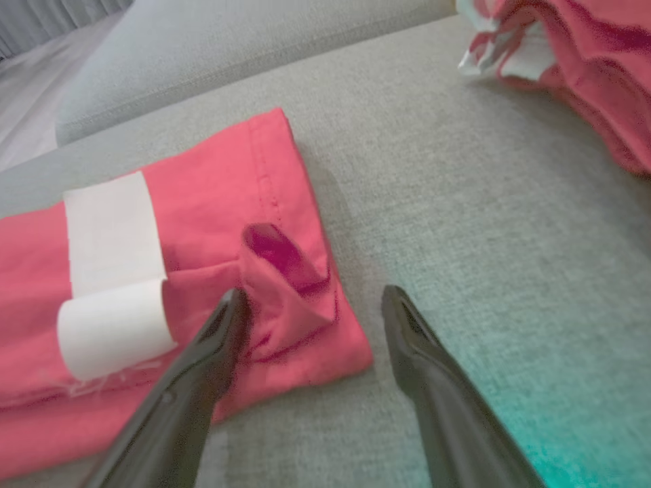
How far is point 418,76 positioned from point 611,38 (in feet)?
0.346

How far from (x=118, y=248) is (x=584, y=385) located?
0.126 metres

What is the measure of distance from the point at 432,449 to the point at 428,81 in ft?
0.563

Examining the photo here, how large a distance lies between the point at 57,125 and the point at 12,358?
457mm

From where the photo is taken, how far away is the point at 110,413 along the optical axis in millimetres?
86

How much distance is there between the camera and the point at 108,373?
0.272ft

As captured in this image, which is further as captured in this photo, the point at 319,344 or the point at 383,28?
the point at 383,28

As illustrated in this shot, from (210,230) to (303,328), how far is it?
5.5cm

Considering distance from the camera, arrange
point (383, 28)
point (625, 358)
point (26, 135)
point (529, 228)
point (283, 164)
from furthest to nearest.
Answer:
point (26, 135) → point (383, 28) → point (283, 164) → point (529, 228) → point (625, 358)

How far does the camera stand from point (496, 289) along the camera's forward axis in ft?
0.312

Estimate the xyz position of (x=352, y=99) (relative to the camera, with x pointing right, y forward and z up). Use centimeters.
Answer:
(1.4, 18.3, 7.6)

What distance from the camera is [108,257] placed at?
0.306 feet

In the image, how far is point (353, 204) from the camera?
127 millimetres

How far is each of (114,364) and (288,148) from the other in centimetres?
9.5

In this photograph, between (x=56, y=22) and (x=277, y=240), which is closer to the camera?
(x=277, y=240)

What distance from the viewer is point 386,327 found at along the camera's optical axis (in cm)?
8.8

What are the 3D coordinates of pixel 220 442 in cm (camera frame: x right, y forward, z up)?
(-2.7, 8.0, -5.1)

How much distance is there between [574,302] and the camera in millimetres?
89

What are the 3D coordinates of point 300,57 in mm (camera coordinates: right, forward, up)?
(-29, 395, 212)

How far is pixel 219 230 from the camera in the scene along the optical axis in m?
0.119

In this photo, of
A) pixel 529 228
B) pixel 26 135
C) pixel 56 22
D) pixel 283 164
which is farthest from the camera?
pixel 56 22

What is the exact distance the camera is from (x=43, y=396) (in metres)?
0.087

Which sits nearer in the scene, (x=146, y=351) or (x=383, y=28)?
(x=146, y=351)
